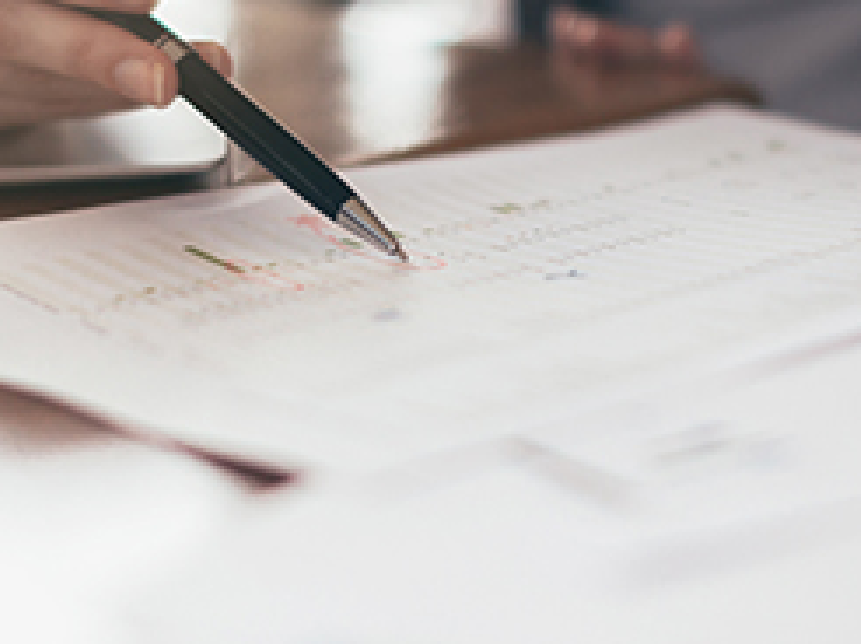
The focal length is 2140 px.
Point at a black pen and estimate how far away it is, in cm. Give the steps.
Pixel: (260, 134)
Opposite edges: (92, 12), (407, 257)
Size in the image = √((407 − 92)² + (257 − 12)²) = 399 px
Physical size ≈ 9.6 cm
Depth = focal length × physical size / size in the image = 2140 × 9.6 / 399 = 51.5 cm
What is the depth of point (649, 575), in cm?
33.6
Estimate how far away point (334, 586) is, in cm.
33.4
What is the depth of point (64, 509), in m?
0.368
